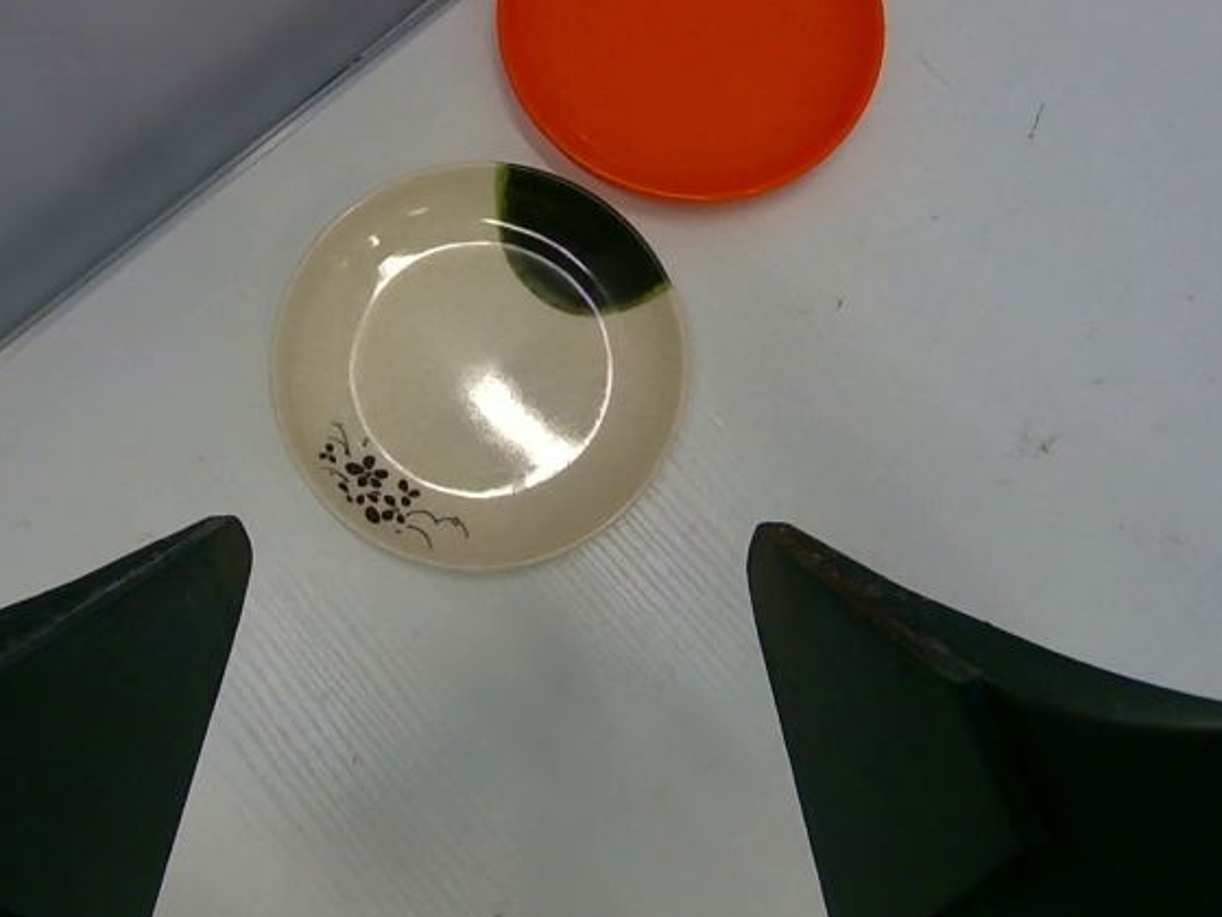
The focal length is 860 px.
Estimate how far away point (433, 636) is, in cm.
30.9
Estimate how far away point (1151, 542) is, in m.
0.320
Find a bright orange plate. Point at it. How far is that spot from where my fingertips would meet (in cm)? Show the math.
Where the fingertips would meet: at (498, 536), depth ≈ 14.9 cm
Bright orange plate: at (692, 38), depth ≈ 33.9 cm
Forward = object depth - fingertip depth = 33.9 - 14.9 = 19.0 cm
Right of the fingertips ≈ 7.0 cm
Down from the fingertips ≈ -17.7 cm
Distance = sqrt(forward^2 + right^2 + down^2) = sqrt(19.0^2 + 7.0^2 + (-17.7)^2) = 26.9 cm
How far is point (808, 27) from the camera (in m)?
0.339
